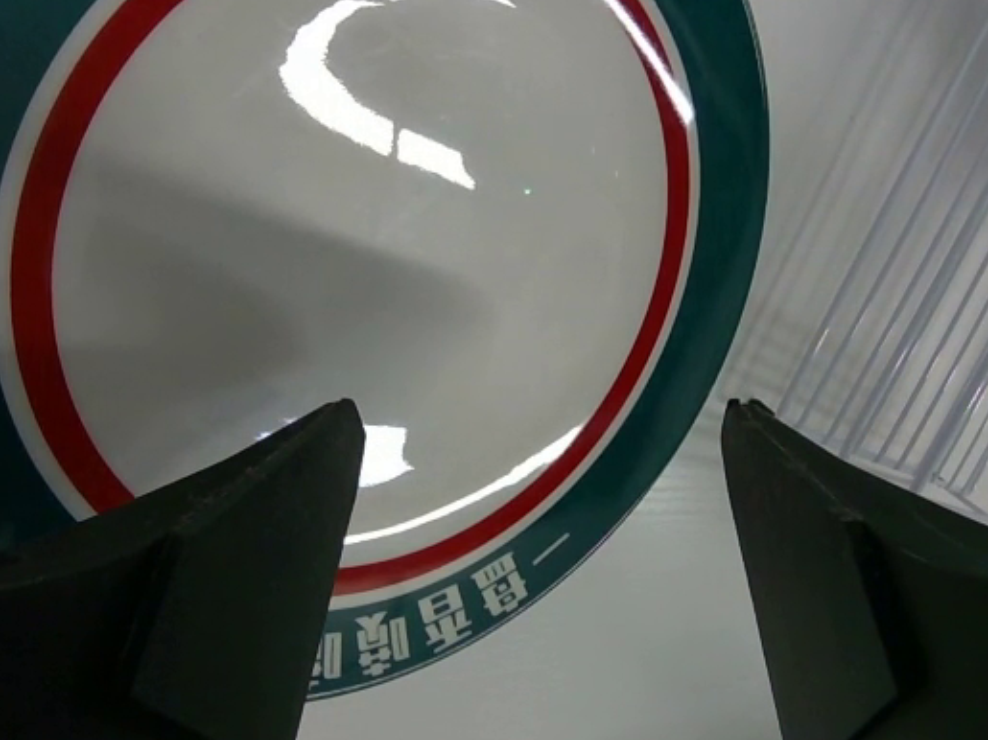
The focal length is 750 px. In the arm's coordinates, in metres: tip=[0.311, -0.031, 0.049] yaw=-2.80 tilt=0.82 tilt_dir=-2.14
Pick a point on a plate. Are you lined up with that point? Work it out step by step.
Plate: at (403, 140)
Going straight down, the gripper lands at: (423, 347)
Error right in the picture ≈ -0.001 m
Error up in the picture ≈ 0.049 m
Picture right, in the arm's axes = (cos(yaw), sin(yaw)) = (cos(-2.80), sin(-2.80)) = (-0.942, -0.335)
Picture up, in the arm's axes = (-sin(yaw), cos(yaw)) = (0.335, -0.942)
Move = error right × picture right + error up × picture up = -0.001 × (-0.942, -0.335) + 0.049 × (0.335, -0.942) = (0.017, -0.046) m
New position = tip + move = (0.311, -0.031) + (0.017, -0.046) = (0.328, -0.077) m
Distance to move = √(0.017² + (-0.046)²) = 0.049 m
Lined up (within 0.02 m)? 0.049 ≥ 0.02, so no
